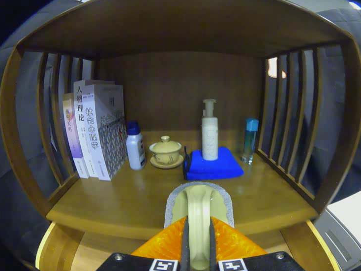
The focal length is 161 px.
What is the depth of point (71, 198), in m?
0.25
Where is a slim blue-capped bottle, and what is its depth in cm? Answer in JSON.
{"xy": [250, 138], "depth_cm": 41.5}
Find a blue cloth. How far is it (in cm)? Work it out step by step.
Position in the image: (223, 167)
Edges: (190, 165), (236, 161)
Span in pixels = sqrt((236 - 190)^2 + (165 - 161)^2) = 46 px
Physical span: about 11.6 cm
Depth = focal length * physical span / span in pixels = 161 * 11.6 / 46 = 40.6 cm
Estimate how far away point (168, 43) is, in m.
0.30
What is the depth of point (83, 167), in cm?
31.6
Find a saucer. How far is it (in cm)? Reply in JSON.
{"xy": [166, 166], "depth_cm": 38.8}
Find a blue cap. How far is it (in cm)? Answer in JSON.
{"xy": [133, 127], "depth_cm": 35.0}
